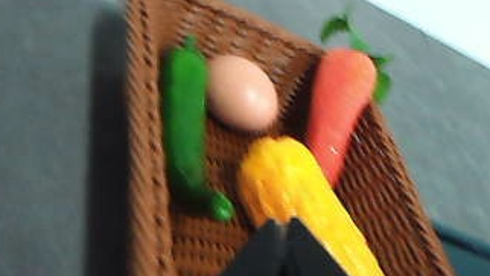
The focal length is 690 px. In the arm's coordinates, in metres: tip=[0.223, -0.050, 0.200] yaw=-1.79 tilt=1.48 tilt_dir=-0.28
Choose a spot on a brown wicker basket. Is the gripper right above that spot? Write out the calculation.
Brown wicker basket: pixel (152, 209)
Where the gripper would land: below the image
Offset right in the image ≈ 0.007 m
Offset up in the image ≈ 0.131 m
Image right, in the arm's axes = (cos(yaw), sin(yaw)) = (cos(-1.79), sin(-1.79)) = (-0.217, -0.976)
Image up, in the arm's axes = (-sin(yaw), cos(yaw)) = (0.976, -0.217)
Move = offset right × image right + offset up × image up = 0.007 × (-0.217, -0.976) + 0.131 × (0.976, -0.217) = (0.126, -0.035) m
Goal = tip + move = (0.223, -0.050) + (0.126, -0.035) = (0.349, -0.085) m
Length of the move = √(0.126² + (-0.035)²) = 0.131 m
Lined up (within 0.02 m)? 0.131 ≥ 0.02, so no
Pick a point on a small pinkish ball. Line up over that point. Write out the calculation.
Small pinkish ball: pixel (239, 93)
Where the gripper would land: below the image
Offset right in the image ≈ 0.044 m
Offset up in the image ≈ 0.280 m
Image right, in the arm's axes = (cos(yaw), sin(yaw)) = (cos(-1.79), sin(-1.79)) = (-0.217, -0.976)
Image up, in the arm's axes = (-sin(yaw), cos(yaw)) = (0.976, -0.217)
Move = offset right × image right + offset up × image up = 0.044 × (-0.217, -0.976) + 0.280 × (0.976, -0.217) = (0.264, -0.104) m
Goal = tip + move = (0.223, -0.050) + (0.264, -0.104) = (0.487, -0.154) m
Length of the move = √(0.264² + (-0.104)²) = 0.284 m
Lined up already (within 0.02 m)? 0.284 ≥ 0.02, so no
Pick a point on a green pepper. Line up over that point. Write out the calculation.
Green pepper: pixel (189, 127)
Where the gripper would land: below the image
Offset right in the image ≈ 0.019 m
Offset up in the image ≈ 0.231 m
Image right, in the arm's axes = (cos(yaw), sin(yaw)) = (cos(-1.79), sin(-1.79)) = (-0.217, -0.976)
Image up, in the arm's axes = (-sin(yaw), cos(yaw)) = (0.976, -0.217)
Move = offset right × image right + offset up × image up = 0.019 × (-0.217, -0.976) + 0.231 × (0.976, -0.217) = (0.221, -0.069) m
Goal = tip + move = (0.223, -0.050) + (0.221, -0.069) = (0.444, -0.119) m
Length of the move = √(0.221² + (-0.069)²) = 0.232 m
Lined up already (within 0.02 m)? 0.232 ≥ 0.02, so no
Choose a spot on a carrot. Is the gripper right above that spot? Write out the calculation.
Carrot: pixel (337, 107)
Where the gripper would land: below the image
Offset right in the image ≈ 0.108 m
Offset up in the image ≈ 0.301 m
Image right, in the arm's axes = (cos(yaw), sin(yaw)) = (cos(-1.79), sin(-1.79)) = (-0.217, -0.976)
Image up, in the arm's axes = (-sin(yaw), cos(yaw)) = (0.976, -0.217)
Move = offset right × image right + offset up × image up = 0.108 × (-0.217, -0.976) + 0.301 × (0.976, -0.217) = (0.270, -0.171) m
Goal = tip + move = (0.223, -0.050) + (0.270, -0.171) = (0.493, -0.221) m
Length of the move = √(0.270² + (-0.171)²) = 0.320 m
Lined up (within 0.02 m)? 0.320 ≥ 0.02, so no
